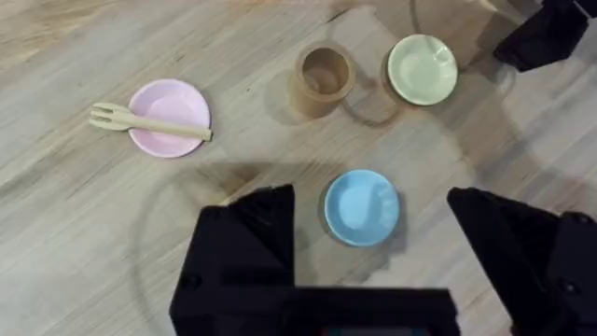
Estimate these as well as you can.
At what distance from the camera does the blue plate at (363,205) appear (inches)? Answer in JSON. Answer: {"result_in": 14.1}
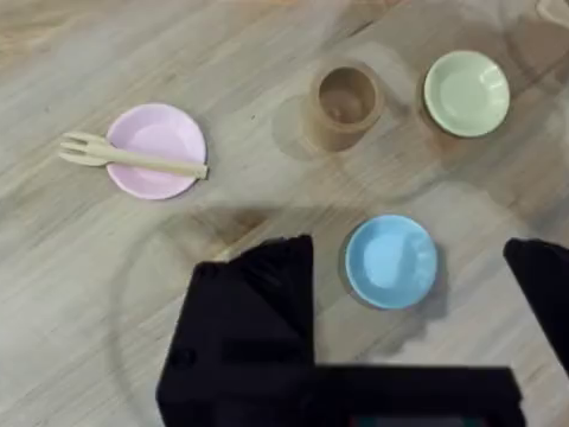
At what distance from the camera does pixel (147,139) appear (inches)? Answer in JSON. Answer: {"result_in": 14.3}
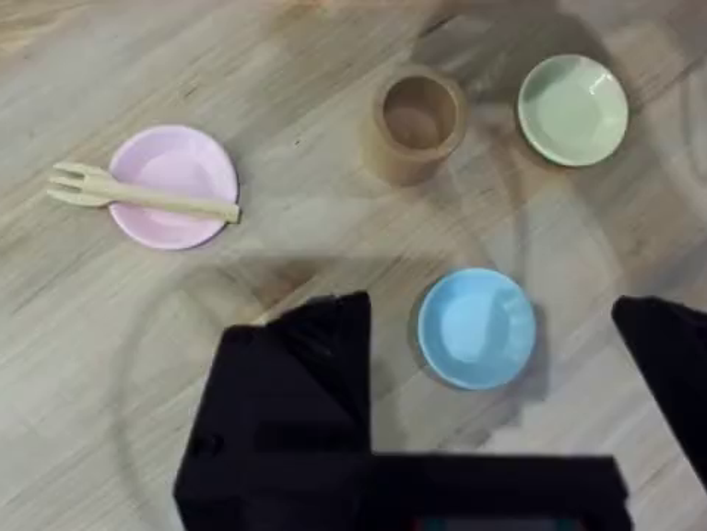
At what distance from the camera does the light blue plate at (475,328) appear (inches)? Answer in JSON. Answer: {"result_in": 14.0}
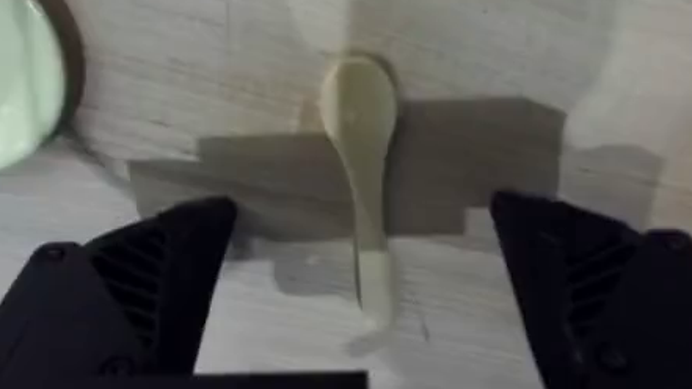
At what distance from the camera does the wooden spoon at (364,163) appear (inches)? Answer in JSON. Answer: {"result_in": 7.7}
